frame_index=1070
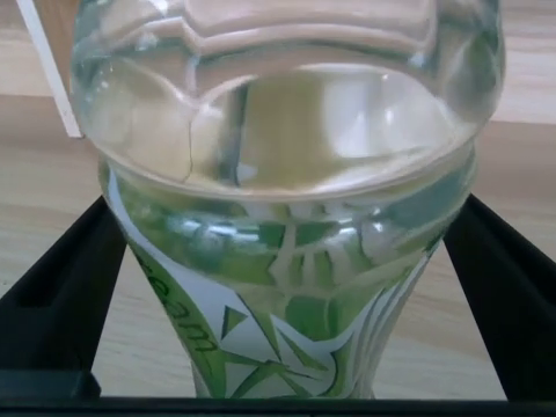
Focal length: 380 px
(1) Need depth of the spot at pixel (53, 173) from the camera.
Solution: 0.301 m.
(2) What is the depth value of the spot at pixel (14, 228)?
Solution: 0.248 m.
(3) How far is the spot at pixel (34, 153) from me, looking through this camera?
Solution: 0.330 m.
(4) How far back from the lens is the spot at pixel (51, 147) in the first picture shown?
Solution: 0.335 m.
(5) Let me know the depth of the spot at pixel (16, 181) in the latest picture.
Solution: 0.294 m.
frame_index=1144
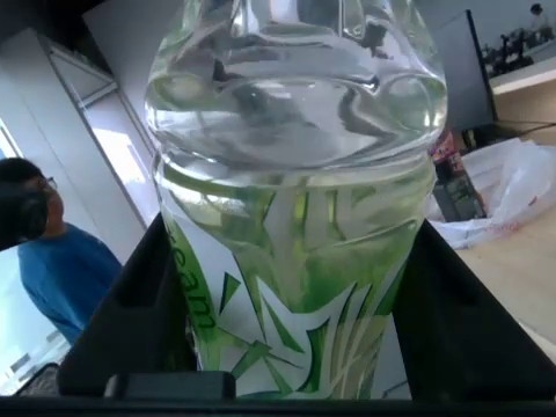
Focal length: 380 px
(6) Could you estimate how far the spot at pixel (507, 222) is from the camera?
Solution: 0.603 m.
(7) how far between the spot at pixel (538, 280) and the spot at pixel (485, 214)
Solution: 0.255 m.
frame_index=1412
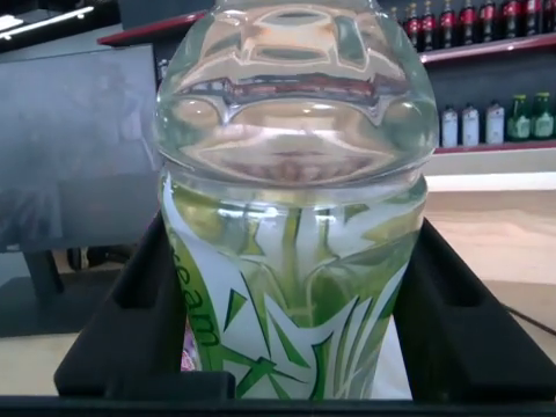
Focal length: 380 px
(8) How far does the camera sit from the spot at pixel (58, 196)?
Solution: 0.505 m.
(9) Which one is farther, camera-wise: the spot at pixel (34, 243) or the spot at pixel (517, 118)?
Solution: The spot at pixel (517, 118).
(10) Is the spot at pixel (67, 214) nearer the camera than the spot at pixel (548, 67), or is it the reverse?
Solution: The spot at pixel (67, 214).
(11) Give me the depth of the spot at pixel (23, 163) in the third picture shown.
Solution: 0.509 m.
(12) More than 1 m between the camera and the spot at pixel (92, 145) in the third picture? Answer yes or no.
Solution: No.
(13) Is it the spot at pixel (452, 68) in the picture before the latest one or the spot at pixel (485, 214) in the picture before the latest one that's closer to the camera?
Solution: The spot at pixel (485, 214) in the picture before the latest one.
